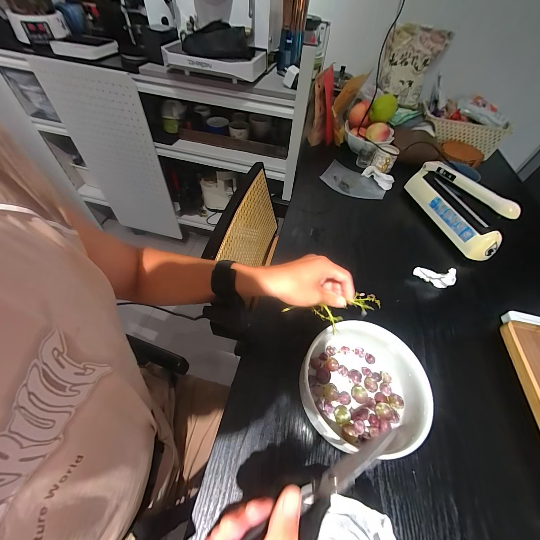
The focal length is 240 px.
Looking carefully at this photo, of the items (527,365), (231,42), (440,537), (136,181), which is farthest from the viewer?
(136,181)

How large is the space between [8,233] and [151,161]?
39.58 inches

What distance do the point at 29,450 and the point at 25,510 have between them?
1.87 inches

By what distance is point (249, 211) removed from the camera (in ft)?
2.219

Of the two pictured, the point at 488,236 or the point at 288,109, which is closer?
the point at 488,236

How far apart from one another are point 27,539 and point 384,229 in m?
0.733

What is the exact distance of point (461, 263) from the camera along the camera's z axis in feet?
2.008

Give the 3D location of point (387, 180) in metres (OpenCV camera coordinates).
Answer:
(0.365, -0.279, 0.740)

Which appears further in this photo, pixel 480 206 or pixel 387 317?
pixel 480 206

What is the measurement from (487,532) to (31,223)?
1.995ft

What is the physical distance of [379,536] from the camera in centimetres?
24.3

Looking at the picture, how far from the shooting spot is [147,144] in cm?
96.5

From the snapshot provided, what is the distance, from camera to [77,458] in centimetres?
21.5

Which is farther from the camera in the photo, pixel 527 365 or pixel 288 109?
pixel 288 109

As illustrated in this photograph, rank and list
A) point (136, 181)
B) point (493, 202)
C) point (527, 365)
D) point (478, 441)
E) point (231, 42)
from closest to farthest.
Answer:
point (478, 441), point (527, 365), point (493, 202), point (231, 42), point (136, 181)

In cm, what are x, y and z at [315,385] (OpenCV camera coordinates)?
(7.2, 18.3, 37.6)

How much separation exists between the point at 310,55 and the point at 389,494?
3.116 feet

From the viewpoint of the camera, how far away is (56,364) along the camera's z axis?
197 mm

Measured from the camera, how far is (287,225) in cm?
62.3

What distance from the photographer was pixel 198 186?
1.245 meters

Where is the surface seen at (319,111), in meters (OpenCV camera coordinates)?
(0.173, -0.549, 0.828)

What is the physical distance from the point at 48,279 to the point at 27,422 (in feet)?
0.350

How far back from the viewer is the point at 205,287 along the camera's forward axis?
361 mm
